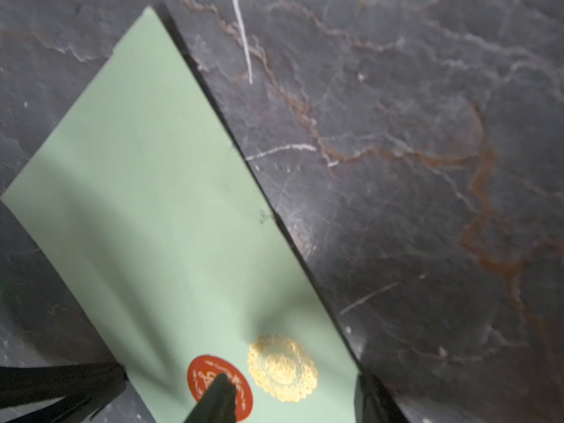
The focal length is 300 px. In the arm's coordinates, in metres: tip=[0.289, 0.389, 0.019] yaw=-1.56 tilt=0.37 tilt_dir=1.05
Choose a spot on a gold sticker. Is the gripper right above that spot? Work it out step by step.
Gold sticker: pixel (283, 374)
Where the gripper would land: (307, 373)
Error right in the picture: about -0.009 m
Error up in the picture: about -0.004 m
Picture right, in the arm's axes = (cos(yaw), sin(yaw)) = (cos(-1.56), sin(-1.56)) = (0.011, -1.000)
Picture up, in the arm's axes = (-sin(yaw), cos(yaw)) = (1.000, 0.011)
Move = error right * picture right + error up * picture up = -0.009 * (0.011, -1.000) + (-0.004) * (1.000, 0.011) = (-0.004, 0.009) m
Goal = tip + move = (0.289, 0.389) + (-0.004, 0.009) = (0.285, 0.398) m
Length of the move = sqrt((-0.004)^2 + 0.009^2) = 0.010 m
Lined up (within 0.02 m)? 0.010 < 0.02, so yes
